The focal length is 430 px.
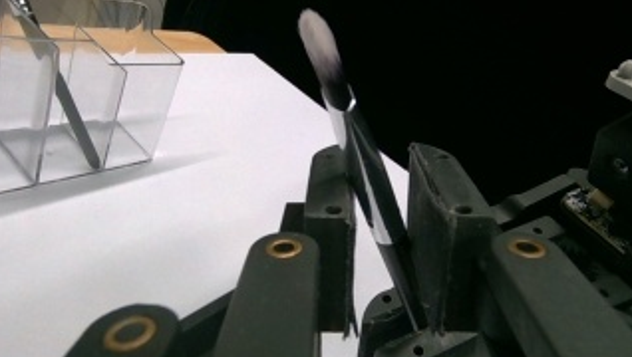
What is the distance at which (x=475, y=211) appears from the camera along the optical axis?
0.075m

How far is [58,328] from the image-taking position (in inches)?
8.36

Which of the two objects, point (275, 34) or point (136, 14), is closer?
point (136, 14)

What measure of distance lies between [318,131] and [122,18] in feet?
0.810

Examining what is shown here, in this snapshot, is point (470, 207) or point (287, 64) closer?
point (470, 207)

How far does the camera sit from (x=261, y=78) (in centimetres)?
54.7

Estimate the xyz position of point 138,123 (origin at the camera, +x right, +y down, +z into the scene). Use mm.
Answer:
(-121, -38, 299)

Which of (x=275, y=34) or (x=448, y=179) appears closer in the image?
(x=448, y=179)

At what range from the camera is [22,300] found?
215 millimetres

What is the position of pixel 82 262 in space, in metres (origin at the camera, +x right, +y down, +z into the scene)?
(-0.128, 0.046, 0.244)

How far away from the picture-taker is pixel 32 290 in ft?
0.726

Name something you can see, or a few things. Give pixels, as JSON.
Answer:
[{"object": "slim black-handled makeup brush", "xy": [366, 179]}]

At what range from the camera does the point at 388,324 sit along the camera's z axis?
13.2 cm

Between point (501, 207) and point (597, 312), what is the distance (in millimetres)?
120

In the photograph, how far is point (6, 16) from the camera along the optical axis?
0.793 ft

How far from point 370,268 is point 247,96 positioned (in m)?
0.256

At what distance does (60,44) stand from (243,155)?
0.187 m

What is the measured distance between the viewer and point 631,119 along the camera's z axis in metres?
0.140
